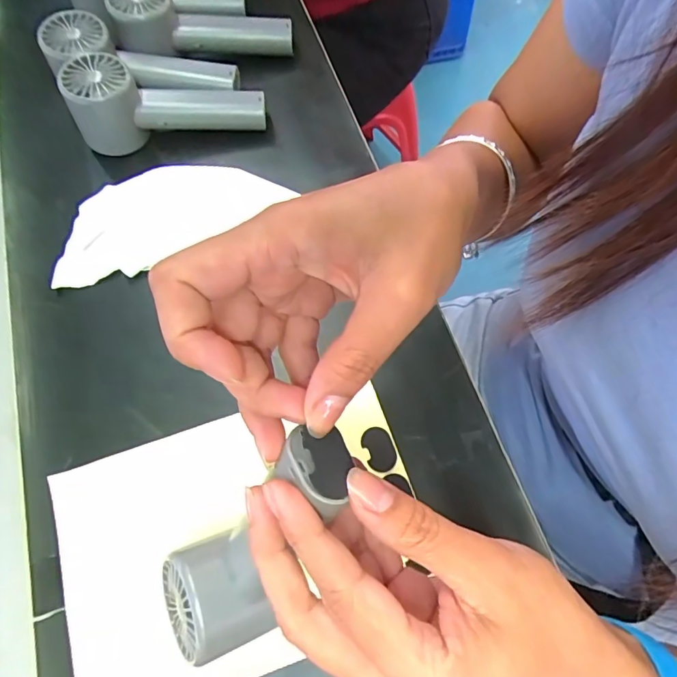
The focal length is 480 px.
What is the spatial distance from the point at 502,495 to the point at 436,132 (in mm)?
1495

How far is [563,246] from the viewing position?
0.215 metres

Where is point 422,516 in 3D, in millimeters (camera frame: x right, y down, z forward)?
(29, 61, 165)

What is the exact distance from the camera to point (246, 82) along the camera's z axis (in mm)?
438

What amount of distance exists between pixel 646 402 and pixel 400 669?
0.466 ft

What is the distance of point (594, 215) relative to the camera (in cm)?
20.1

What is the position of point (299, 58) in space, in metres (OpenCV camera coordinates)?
(-0.035, -0.258, 0.439)

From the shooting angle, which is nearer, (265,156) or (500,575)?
(500,575)

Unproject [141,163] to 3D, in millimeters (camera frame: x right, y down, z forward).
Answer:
(-171, -152, 415)

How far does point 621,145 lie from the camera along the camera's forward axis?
0.193 metres

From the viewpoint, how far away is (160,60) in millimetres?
407

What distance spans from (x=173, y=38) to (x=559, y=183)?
37.1 centimetres

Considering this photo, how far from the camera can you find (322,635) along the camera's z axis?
6.34 inches

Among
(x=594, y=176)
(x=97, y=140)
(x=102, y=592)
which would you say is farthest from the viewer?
(x=97, y=140)

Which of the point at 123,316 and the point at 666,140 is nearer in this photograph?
the point at 666,140

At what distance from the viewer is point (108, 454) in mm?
317

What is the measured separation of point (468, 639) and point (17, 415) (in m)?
0.314

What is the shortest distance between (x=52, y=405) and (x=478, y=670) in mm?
304

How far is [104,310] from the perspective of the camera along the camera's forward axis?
0.352 m

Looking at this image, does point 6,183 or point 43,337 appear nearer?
point 43,337

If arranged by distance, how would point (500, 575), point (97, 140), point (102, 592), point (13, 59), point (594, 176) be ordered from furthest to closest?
point (13, 59) > point (97, 140) > point (102, 592) > point (594, 176) > point (500, 575)

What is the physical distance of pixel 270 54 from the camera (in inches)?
17.49

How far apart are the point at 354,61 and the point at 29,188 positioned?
0.483 metres
